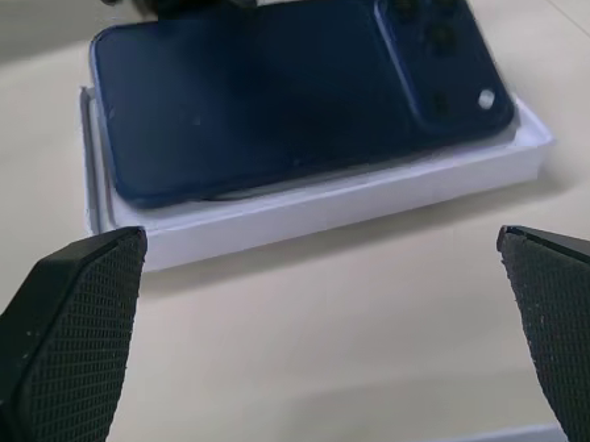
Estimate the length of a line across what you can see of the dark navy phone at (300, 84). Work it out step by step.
Physical size ≈ 15.9 cm
Edge pixels: (106, 124), (486, 47)
Size in the image = sqrt((486 - 106)^2 + (124 - 47)^2) = 388 px
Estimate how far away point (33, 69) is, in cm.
27.7
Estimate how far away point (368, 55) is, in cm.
21.3
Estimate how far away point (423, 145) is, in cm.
20.3
